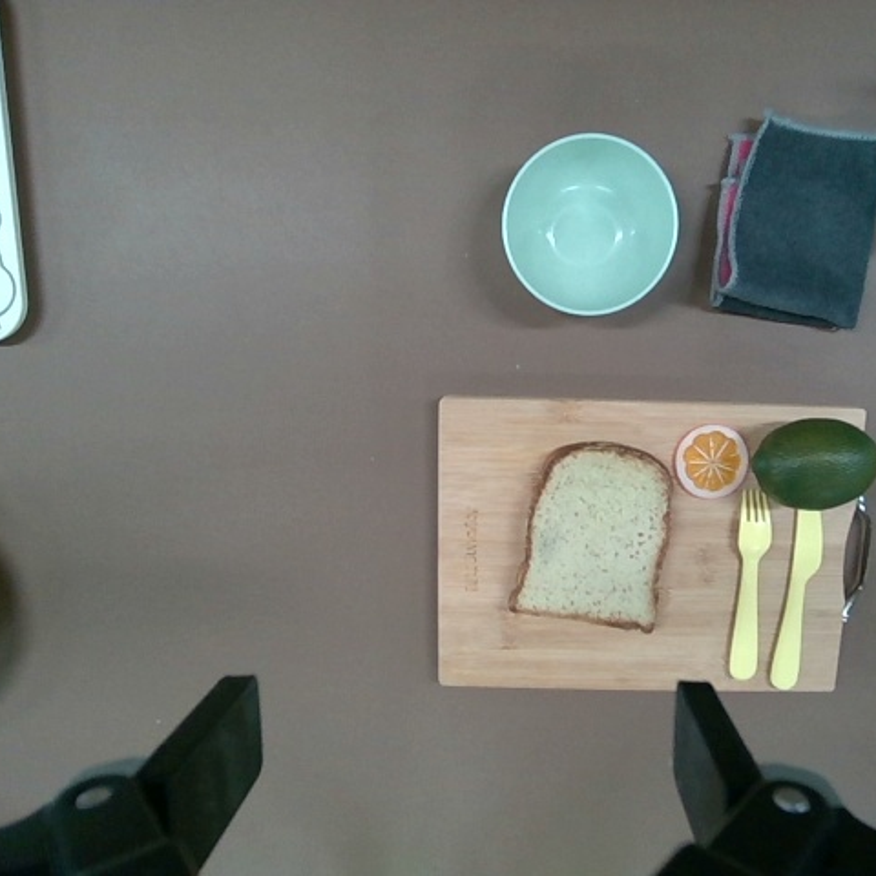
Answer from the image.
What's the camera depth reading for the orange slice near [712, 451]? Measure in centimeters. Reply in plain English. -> Somewhere near 54.3cm.
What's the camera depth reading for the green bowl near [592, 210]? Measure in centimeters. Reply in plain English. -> Somewhere near 51.4cm.
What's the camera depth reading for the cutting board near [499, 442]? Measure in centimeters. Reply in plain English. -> Somewhere near 54.5cm.
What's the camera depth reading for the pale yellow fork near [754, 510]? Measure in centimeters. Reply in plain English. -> Somewhere near 54.9cm.
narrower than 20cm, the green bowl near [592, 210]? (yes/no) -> yes
